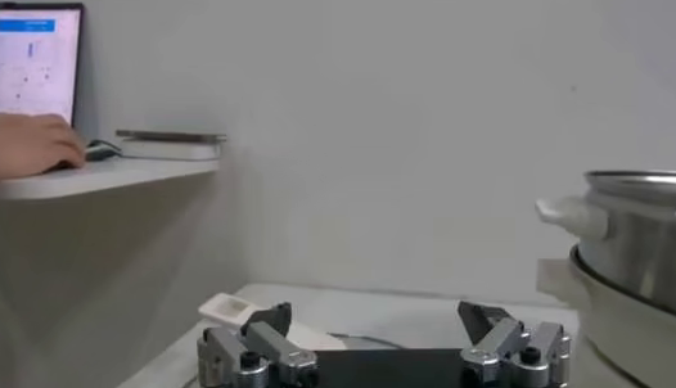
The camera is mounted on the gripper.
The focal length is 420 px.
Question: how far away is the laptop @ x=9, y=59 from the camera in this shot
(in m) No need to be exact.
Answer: 0.72 m

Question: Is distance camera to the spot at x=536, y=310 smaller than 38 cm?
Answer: nope

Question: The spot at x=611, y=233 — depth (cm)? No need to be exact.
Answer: 27 cm

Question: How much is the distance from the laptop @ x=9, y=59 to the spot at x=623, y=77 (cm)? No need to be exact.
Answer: 95 cm

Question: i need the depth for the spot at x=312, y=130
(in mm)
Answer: 665 mm

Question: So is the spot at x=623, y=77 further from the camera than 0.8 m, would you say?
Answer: nope

